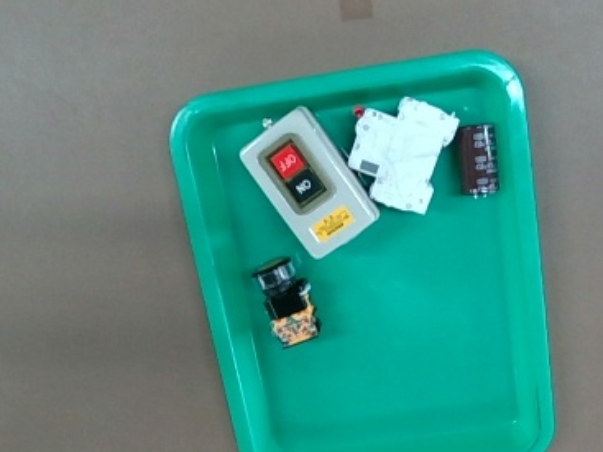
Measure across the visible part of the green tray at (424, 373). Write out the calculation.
Actual size: about 26.5 cm
Edge pixels: (204, 297), (540, 252)
Apparent size = sqrt((540 - 204)^2 + (297 - 252)^2) = 339 px
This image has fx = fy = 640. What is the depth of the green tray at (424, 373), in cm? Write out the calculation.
Depth = focal length * actual size / apparent size = 640 * 26.5 / 339 = 50.0 cm
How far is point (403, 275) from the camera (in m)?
0.518
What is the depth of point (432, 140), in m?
0.460
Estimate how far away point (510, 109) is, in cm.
46.5
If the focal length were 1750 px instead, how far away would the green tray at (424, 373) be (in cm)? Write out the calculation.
Depth = focal length * actual size / apparent size = 1750 * 26.5 / 339 = 136.8 cm
